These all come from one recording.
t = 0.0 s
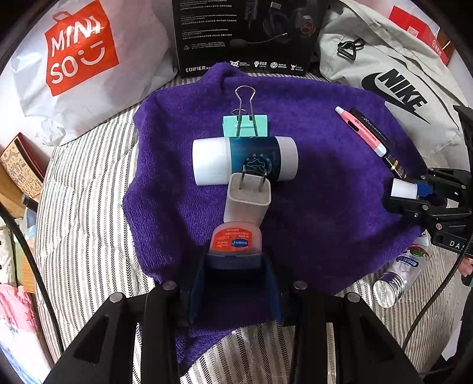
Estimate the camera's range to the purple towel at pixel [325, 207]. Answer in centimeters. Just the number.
14.3
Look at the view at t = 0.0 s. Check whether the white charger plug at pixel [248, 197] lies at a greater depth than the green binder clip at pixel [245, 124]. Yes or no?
No.
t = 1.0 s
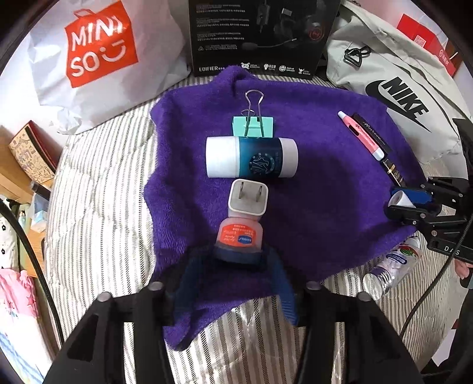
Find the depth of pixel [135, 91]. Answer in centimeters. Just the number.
17.1
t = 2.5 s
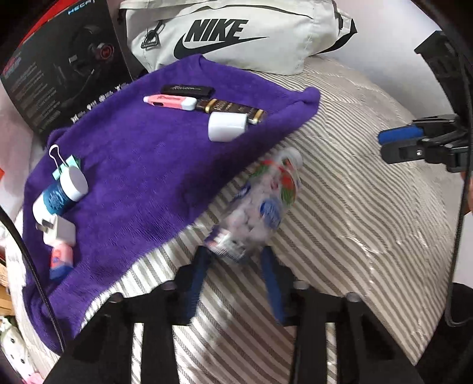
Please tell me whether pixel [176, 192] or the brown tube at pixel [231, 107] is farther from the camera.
brown tube at pixel [231, 107]
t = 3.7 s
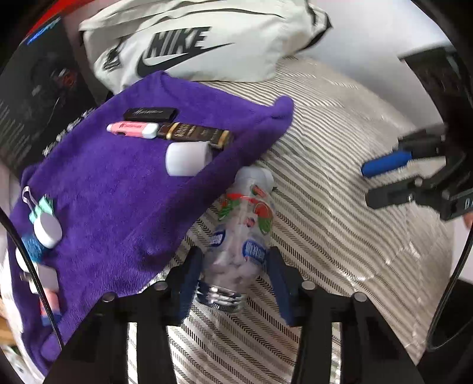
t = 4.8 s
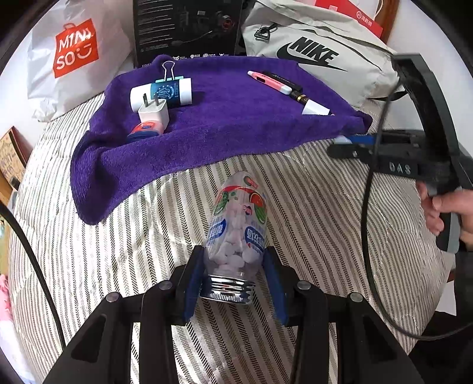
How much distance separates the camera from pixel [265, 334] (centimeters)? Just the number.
10.1
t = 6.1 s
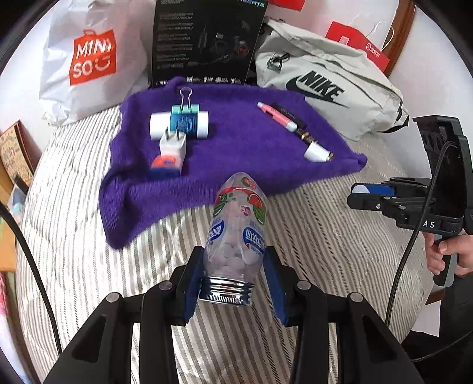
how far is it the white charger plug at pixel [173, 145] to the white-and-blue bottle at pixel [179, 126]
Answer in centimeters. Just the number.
3.7
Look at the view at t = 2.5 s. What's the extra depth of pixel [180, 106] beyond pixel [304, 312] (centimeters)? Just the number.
12.7
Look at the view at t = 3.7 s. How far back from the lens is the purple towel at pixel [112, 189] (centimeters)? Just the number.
14.9
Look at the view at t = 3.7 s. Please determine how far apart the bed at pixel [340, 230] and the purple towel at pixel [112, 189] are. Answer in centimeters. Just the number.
21.3
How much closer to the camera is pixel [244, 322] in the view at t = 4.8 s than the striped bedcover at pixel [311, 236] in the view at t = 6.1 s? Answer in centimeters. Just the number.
8.8
